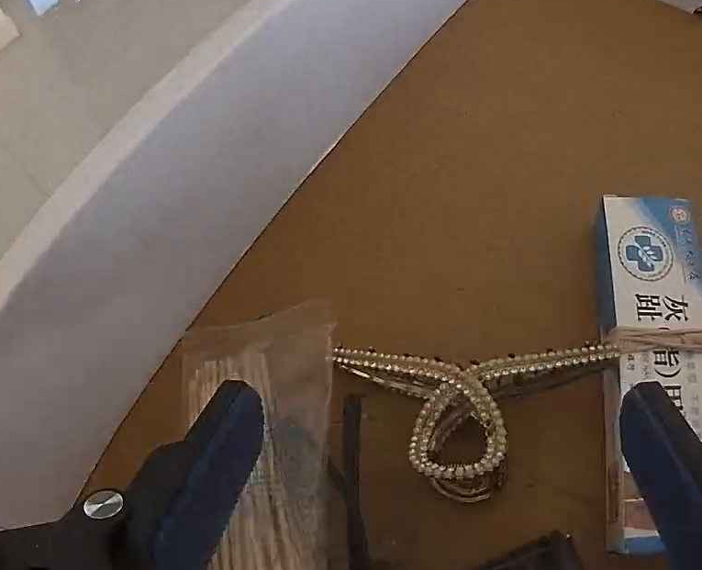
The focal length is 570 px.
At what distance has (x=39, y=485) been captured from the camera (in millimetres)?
205

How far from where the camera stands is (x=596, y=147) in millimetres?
250

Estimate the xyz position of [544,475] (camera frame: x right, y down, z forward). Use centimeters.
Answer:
(6.6, 6.9, 18.3)

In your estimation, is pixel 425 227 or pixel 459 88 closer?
pixel 425 227

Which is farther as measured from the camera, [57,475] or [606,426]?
[57,475]

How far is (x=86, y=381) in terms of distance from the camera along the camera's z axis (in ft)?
0.695

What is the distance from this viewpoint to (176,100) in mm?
192

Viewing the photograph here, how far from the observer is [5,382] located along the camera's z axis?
176 mm

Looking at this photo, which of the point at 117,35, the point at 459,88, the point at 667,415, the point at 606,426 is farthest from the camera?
the point at 117,35

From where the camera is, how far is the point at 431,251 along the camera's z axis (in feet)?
0.779

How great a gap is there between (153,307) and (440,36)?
0.219 meters

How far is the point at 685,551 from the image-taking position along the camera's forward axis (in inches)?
2.76

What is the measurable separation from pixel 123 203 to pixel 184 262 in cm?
4.3

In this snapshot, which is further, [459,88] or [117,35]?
[117,35]

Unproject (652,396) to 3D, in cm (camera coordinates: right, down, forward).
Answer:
(5.5, 2.2, 9.3)

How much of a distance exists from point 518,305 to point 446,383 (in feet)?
0.186

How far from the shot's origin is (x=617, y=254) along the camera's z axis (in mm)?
187

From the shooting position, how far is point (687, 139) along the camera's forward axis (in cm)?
24.4

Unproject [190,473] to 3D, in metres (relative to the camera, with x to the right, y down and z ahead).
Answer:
(-0.027, 0.031, 0.087)

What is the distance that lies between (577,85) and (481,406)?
194 millimetres

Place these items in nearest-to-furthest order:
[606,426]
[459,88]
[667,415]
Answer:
[667,415], [606,426], [459,88]

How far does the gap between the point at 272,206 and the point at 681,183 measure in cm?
19.7

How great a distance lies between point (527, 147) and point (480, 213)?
0.046 metres
